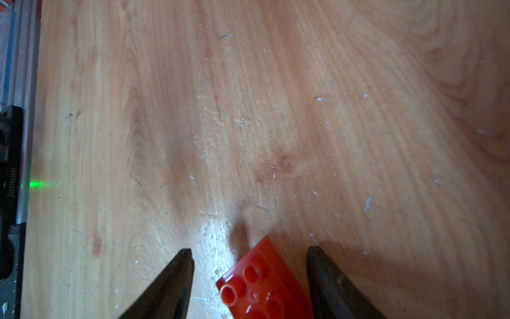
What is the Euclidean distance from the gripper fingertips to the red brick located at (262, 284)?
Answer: 13 millimeters
